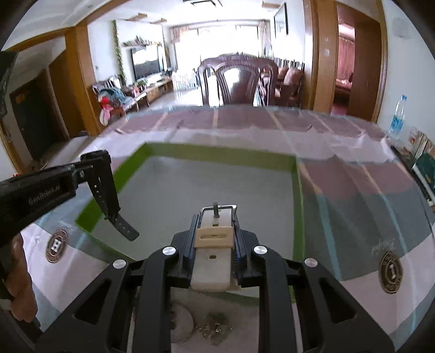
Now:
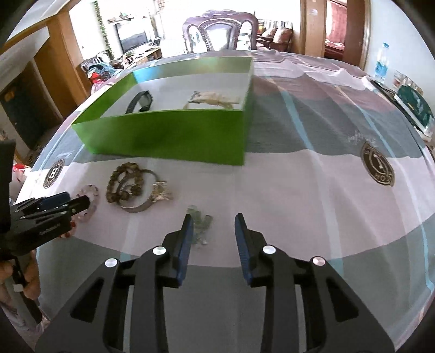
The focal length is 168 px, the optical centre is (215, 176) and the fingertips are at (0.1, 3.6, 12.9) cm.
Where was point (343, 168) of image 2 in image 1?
[361, 290]
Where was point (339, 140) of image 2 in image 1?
[364, 257]
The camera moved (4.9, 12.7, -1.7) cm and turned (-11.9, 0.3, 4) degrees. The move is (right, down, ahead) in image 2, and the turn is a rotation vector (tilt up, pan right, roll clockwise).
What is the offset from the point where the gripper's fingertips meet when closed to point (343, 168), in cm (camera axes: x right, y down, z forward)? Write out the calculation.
Match in image 1: (361, 290)
Lens distortion: too large to triangulate
Depth by eye ≈ 16.8 cm
Right of the camera ≈ 16.4 cm
Down from the camera ≈ -1.1 cm
Offset = (right, down, depth) - fingertips = (16.4, -1.1, 16.8) - (0.1, 3.6, 12.9) = (16.3, -4.7, 3.9) cm
Between the fingers? no
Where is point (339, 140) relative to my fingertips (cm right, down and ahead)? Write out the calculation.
Match in image 1: (364, 257)
Lens distortion: too large to triangulate
Depth by eye ≈ 19.5 cm
Right of the camera ≈ 18.6 cm
Down from the camera ≈ -5.3 cm
Offset = (right, down, depth) - fingertips = (18.6, -5.3, 19.5) - (0.1, 3.6, 12.9) = (18.5, -8.9, 6.6) cm
Between the fingers? no
